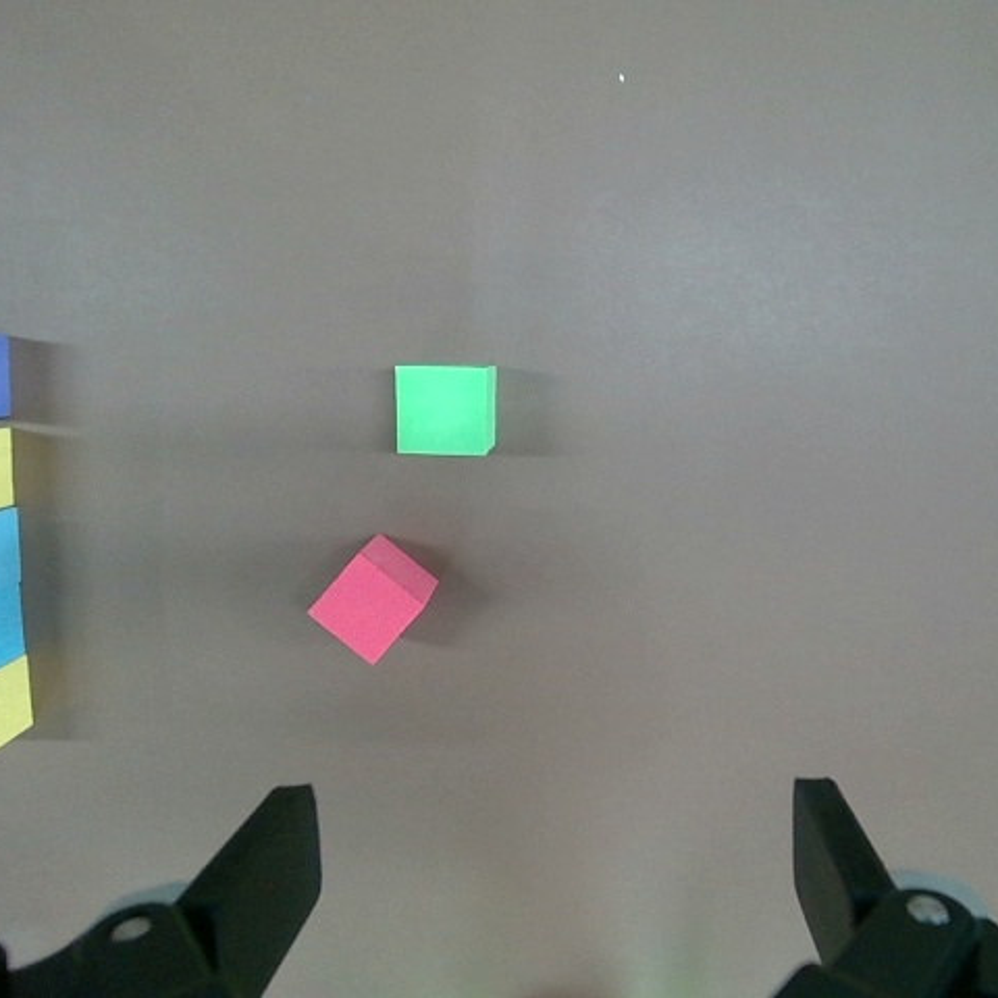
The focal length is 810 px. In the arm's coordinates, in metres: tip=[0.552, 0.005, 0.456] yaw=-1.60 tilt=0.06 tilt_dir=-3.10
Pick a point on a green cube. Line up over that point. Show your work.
Green cube: pixel (445, 404)
Where the gripper would land: (587, 474)
Gap right in the picture ≈ -0.094 m
Gap up in the picture ≈ 0.058 m
Picture right, in the arm's axes = (cos(yaw), sin(yaw)) = (cos(-1.60), sin(-1.60)) = (-0.029, -1.000)
Picture up, in the arm's axes = (-sin(yaw), cos(yaw)) = (1.000, -0.029)
Move = gap right × picture right + gap up × picture up = -0.094 × (-0.029, -1.000) + 0.058 × (1.000, -0.029) = (0.061, 0.092) m
Goal = tip + move = (0.552, 0.005) + (0.061, 0.092) = (0.613, 0.097) m
Distance to move = √(0.061² + 0.092²) = 0.110 m
Lined up before moving (within 0.02 m)? 0.110 ≥ 0.02, so no
